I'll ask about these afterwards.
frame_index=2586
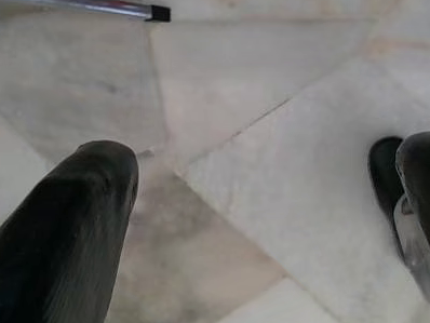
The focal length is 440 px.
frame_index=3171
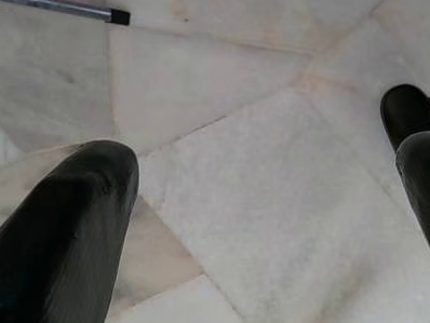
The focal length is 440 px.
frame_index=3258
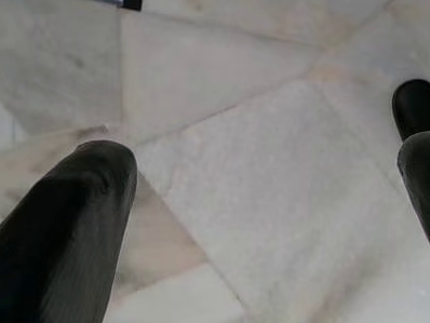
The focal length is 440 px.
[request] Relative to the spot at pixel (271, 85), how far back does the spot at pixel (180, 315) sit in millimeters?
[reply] I'd say 139 mm.
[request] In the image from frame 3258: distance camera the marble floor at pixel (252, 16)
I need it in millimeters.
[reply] 635 mm from the camera.
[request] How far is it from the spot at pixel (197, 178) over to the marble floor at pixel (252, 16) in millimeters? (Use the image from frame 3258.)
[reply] Roughly 271 mm.
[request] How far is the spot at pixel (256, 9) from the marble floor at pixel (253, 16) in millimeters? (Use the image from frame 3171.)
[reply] roughly 12 mm
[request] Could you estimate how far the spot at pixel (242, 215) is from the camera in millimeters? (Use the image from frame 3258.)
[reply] Its depth is about 707 mm.
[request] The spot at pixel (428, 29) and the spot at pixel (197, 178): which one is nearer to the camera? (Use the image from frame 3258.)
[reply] The spot at pixel (428, 29), it seems.
